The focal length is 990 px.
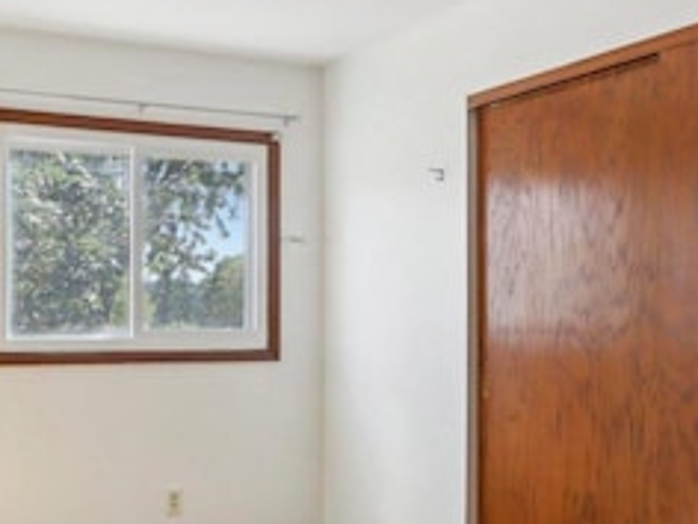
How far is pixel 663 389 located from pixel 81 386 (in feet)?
8.09

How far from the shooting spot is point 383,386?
15.4ft

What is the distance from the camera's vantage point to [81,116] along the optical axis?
14.7ft

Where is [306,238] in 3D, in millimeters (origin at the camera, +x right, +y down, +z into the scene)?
(-234, -116, 5112)

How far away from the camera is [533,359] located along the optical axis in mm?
3922

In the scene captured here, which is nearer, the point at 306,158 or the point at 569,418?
the point at 569,418

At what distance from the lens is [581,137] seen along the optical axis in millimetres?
3738

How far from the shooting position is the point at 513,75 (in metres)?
4.00

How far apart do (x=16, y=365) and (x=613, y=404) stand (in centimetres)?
248

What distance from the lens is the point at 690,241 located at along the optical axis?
3.33m

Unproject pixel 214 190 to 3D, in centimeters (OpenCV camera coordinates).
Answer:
(-68, -35, 491)

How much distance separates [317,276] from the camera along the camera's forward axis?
515 cm

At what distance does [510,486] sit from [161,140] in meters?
2.23

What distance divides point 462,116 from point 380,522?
6.18 ft

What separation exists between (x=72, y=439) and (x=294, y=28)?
211 centimetres

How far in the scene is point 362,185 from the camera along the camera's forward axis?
16.0 ft

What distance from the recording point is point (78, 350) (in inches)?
174

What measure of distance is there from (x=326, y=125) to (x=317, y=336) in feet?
3.53

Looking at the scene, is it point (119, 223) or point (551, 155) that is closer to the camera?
point (551, 155)

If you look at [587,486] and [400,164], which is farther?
[400,164]

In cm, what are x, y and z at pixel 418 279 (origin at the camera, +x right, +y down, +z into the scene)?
(29, 8, 448)
